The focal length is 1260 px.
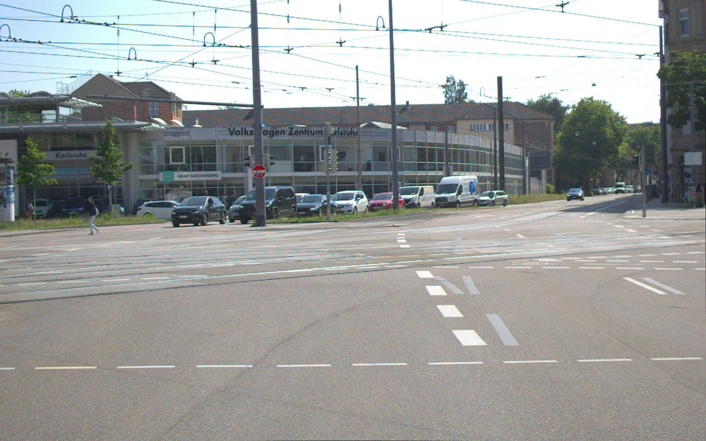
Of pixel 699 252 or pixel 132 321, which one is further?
pixel 699 252

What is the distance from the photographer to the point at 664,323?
15062 millimetres

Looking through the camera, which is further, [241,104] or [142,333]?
[241,104]

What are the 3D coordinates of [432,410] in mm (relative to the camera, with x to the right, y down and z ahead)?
(590, 1394, 9090)

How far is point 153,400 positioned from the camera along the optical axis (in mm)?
9516

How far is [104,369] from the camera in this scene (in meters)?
11.1

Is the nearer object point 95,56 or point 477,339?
point 477,339

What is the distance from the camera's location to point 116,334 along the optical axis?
14.0 meters

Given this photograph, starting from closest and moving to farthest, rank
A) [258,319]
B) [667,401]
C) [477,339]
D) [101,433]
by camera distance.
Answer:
[101,433] → [667,401] → [477,339] → [258,319]

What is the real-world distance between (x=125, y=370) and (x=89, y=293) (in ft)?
26.3

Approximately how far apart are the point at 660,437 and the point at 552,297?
10606 millimetres

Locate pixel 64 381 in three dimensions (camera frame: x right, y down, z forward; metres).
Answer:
(-2.37, 1.36, 10.45)

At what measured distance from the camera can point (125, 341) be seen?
13.2 m

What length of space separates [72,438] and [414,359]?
4729mm

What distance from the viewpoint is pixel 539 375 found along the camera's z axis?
10.9 m

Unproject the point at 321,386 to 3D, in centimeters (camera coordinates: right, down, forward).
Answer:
(-24, 139, 1028)

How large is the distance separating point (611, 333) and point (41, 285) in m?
10.7

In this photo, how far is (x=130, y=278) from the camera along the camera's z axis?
73.3ft

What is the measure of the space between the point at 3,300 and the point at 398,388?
31.2ft

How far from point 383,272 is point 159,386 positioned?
12.6 m

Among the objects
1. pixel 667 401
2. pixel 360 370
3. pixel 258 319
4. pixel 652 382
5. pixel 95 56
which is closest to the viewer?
pixel 667 401

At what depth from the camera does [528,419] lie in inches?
342

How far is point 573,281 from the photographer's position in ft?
68.7
